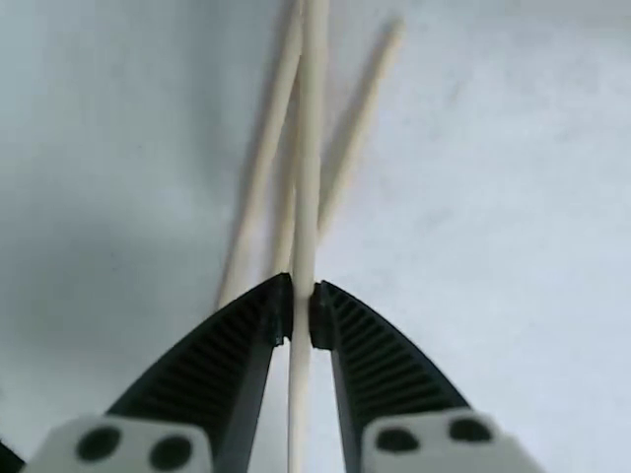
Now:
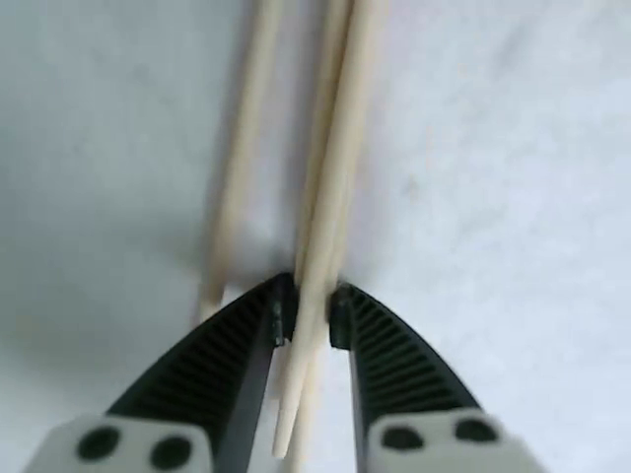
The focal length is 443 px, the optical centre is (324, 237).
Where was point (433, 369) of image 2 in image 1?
on the gripper
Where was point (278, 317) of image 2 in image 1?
on the gripper
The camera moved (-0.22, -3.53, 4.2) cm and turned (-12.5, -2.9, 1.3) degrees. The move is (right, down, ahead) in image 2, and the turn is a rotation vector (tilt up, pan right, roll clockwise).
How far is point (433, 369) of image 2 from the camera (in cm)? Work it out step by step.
In image 1: it moves with the camera, so can't triangulate
Estimated depth ~ 9.7 cm
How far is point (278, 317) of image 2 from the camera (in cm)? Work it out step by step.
In image 1: it moves with the camera, so can't triangulate
Estimated depth ~ 12.3 cm
